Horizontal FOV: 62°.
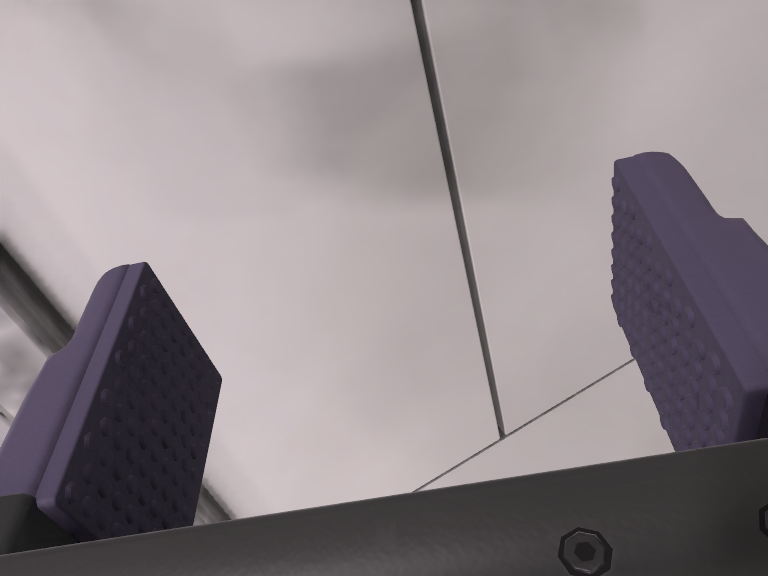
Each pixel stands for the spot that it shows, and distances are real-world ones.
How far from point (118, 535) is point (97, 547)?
30 millimetres

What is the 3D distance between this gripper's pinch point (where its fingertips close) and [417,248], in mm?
221

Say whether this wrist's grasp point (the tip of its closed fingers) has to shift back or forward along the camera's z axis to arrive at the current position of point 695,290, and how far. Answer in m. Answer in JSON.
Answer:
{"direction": "back", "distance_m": 0.045}

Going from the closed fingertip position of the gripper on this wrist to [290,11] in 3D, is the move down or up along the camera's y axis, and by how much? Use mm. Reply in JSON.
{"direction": "up", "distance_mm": 109}

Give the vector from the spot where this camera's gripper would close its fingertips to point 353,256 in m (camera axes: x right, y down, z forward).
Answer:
(-0.017, -0.016, 0.202)

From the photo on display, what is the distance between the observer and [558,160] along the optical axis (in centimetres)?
36.2

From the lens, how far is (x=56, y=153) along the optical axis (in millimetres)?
243

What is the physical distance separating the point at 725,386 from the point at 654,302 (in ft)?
0.083

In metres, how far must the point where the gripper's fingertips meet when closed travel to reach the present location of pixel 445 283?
0.247

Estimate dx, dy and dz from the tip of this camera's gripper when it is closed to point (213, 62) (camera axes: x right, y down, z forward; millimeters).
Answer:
(-69, -88, 119)

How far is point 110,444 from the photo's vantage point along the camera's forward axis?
0.102 metres

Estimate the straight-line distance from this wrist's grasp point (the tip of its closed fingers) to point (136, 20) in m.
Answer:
0.166

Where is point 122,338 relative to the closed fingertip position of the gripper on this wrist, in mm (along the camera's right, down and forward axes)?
(-47, 10, -20)

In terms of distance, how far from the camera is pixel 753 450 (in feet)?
0.202

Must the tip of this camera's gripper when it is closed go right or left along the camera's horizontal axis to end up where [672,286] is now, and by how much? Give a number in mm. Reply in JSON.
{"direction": "right", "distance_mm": 41}

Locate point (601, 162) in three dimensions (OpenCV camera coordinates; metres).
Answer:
(0.130, -0.075, 0.379)

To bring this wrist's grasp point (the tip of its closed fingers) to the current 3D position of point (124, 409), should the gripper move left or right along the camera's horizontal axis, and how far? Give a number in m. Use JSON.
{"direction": "left", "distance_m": 0.045}

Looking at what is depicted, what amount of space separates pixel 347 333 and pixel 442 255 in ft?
0.230

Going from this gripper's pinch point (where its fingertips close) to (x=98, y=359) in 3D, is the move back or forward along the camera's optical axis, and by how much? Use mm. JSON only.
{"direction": "back", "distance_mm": 25}

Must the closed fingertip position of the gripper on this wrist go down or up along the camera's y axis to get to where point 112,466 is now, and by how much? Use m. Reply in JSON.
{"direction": "down", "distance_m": 0.029}
